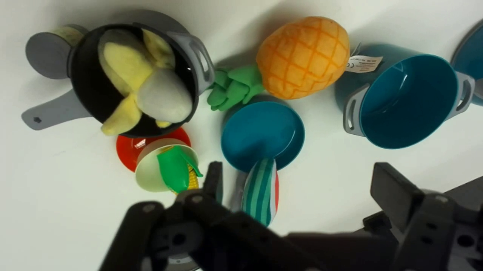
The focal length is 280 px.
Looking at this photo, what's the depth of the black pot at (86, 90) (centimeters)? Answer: ~26.8 cm
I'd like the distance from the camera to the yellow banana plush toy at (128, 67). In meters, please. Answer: ~0.255 m
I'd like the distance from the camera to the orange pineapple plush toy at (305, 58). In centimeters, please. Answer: ~26.7 cm
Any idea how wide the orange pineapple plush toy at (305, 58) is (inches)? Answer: ~3.7 in
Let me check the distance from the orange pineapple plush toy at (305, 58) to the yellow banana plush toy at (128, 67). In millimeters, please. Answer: ~167 mm
